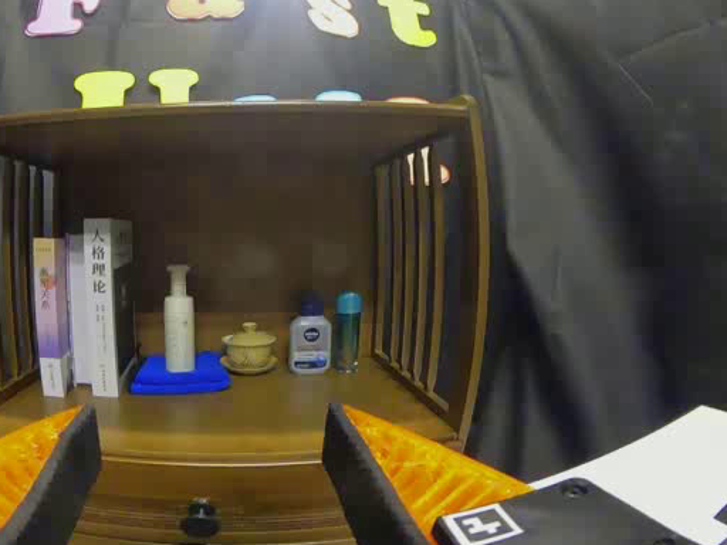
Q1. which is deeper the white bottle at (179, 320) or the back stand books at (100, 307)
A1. The white bottle, it's more distant.

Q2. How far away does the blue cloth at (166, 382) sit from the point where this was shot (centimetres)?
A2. Looks like 57.5 cm.

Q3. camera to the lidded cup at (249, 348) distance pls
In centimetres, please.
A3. Depth: 67.4 cm.

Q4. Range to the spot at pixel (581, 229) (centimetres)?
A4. The spot at pixel (581, 229) sits about 114.5 cm away.

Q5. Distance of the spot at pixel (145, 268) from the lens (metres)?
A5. Maybe 0.708 m.

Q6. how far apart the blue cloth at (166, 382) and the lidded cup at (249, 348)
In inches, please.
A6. Around 5.6 in, point to point.

